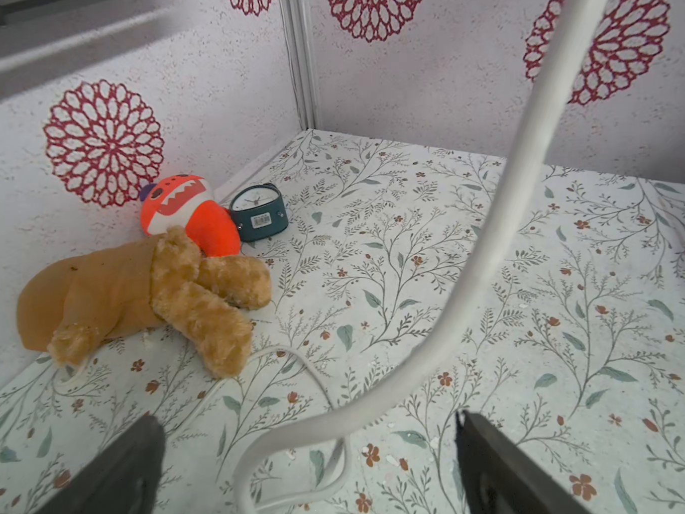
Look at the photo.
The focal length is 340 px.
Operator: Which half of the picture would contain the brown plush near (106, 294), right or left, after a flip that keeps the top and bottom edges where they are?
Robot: Right
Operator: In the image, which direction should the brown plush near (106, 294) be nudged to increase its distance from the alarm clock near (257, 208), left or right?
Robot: Left
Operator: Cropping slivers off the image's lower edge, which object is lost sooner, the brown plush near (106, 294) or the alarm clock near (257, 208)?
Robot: The brown plush
